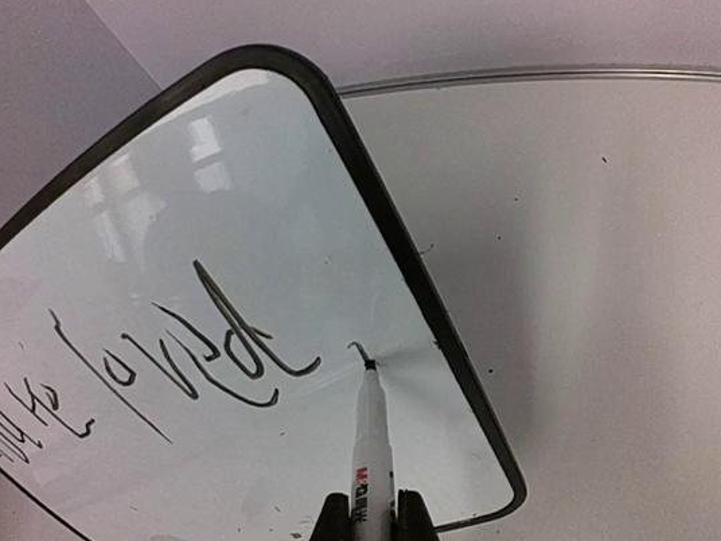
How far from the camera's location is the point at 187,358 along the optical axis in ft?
0.479

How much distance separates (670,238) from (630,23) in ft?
0.711

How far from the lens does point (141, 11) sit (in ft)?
1.757

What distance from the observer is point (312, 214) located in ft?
0.374

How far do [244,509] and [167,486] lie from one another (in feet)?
0.127

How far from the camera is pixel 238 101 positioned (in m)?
0.100

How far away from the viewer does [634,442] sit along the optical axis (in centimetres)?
19.5

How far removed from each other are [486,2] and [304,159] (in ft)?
1.211

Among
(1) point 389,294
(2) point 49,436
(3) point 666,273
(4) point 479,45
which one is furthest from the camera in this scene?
(4) point 479,45

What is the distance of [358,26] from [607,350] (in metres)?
0.407

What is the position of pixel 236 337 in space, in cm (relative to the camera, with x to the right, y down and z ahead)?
(-3.8, 2.0, 13.9)

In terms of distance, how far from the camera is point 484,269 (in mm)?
293

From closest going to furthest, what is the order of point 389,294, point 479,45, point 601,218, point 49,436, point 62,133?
point 389,294, point 49,436, point 601,218, point 479,45, point 62,133

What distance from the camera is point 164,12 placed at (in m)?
0.526

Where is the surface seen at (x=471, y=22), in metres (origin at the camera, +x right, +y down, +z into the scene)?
(0.106, -0.242, 0.398)

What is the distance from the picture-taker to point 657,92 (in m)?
0.308

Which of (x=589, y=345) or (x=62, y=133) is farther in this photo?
(x=62, y=133)

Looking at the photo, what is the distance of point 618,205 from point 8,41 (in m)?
0.737

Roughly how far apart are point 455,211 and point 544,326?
0.374 ft

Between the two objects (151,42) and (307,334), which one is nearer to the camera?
(307,334)

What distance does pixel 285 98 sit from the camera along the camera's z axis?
0.325 ft

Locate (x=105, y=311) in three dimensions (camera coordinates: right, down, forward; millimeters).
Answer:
(-86, 14, 140)
